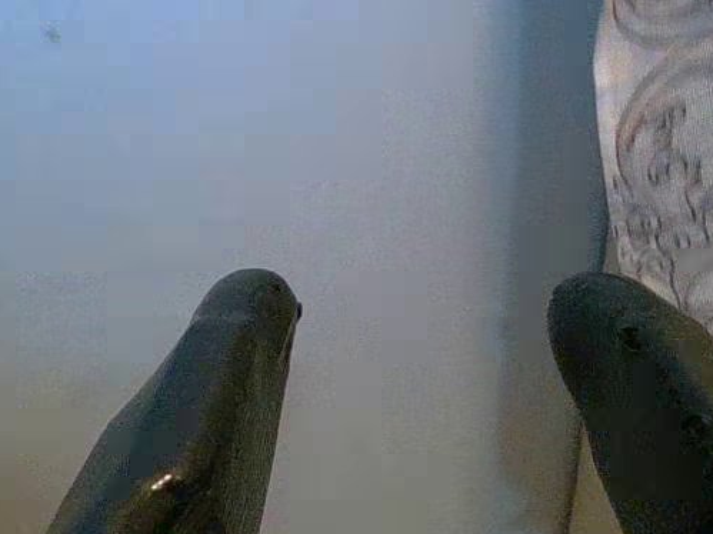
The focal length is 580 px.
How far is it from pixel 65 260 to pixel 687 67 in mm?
415

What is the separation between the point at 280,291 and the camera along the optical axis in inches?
3.76

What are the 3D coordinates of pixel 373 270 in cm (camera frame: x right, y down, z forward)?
(1.4, 0.3, 46.0)

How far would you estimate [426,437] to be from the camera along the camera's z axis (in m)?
0.55

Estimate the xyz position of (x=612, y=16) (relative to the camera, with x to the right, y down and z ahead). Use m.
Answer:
(0.144, -0.142, 0.315)

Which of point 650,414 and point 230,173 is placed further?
point 230,173

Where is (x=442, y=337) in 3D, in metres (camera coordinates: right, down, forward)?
(0.074, 0.061, 0.501)

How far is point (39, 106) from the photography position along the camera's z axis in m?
0.37

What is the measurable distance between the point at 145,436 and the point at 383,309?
0.42 metres

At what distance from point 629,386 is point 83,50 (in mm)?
377

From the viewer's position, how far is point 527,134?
42.5 cm

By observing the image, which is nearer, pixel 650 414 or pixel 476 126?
pixel 650 414

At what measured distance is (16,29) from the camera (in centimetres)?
34.5

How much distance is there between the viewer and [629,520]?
79mm

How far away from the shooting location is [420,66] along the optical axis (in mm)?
392

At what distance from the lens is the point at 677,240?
0.32m

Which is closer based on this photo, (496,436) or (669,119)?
(669,119)

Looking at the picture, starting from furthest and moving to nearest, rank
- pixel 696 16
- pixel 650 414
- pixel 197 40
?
pixel 197 40
pixel 696 16
pixel 650 414

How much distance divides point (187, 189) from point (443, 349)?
251mm

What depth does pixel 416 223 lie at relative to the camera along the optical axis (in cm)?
44.7

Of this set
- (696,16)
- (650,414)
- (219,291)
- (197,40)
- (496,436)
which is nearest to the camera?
(650,414)

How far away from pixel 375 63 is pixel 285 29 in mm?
63
